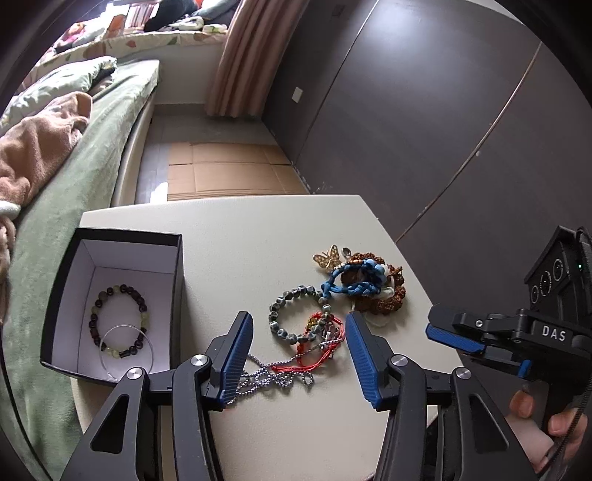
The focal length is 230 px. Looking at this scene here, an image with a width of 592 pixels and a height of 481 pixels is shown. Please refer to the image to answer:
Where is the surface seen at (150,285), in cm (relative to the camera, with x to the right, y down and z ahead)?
(-13.5, 2.5, 17.6)

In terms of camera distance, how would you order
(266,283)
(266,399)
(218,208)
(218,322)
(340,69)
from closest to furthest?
(266,399) → (218,322) → (266,283) → (218,208) → (340,69)

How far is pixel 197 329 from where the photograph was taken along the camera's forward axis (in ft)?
0.579

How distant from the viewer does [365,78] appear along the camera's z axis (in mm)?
677

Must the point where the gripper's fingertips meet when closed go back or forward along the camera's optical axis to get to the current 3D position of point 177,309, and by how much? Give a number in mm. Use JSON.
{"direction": "forward", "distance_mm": 20}

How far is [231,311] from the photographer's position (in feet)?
0.652

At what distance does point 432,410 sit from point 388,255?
0.230 metres

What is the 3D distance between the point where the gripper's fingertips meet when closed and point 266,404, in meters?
0.095

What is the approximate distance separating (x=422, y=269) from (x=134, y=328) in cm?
73.1

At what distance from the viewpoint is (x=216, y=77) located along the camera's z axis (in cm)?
99.7

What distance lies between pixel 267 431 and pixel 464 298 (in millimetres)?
632

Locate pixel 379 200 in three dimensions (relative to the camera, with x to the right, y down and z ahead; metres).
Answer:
(0.292, -0.203, 0.764)

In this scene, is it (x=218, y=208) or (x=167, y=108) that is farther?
(x=167, y=108)

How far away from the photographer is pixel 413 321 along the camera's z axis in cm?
26.4

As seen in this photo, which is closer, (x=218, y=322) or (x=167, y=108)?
(x=218, y=322)

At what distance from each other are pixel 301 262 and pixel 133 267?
181mm

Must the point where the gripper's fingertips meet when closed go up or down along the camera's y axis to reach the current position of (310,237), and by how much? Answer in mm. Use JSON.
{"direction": "up", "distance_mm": 60}

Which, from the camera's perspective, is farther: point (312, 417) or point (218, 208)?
point (218, 208)

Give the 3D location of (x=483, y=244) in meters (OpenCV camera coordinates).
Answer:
(0.496, -0.035, 0.460)

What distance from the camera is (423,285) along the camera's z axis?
0.646 metres

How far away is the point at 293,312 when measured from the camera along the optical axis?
0.221m

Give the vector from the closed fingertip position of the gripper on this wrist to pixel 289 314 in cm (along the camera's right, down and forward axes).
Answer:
(-0.8, 2.1, 8.9)

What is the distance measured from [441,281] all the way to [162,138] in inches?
58.75

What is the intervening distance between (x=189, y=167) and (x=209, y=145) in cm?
25.0

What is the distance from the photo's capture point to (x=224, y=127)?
1273 millimetres

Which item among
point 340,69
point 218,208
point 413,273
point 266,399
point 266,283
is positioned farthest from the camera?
point 340,69

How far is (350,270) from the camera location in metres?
0.256
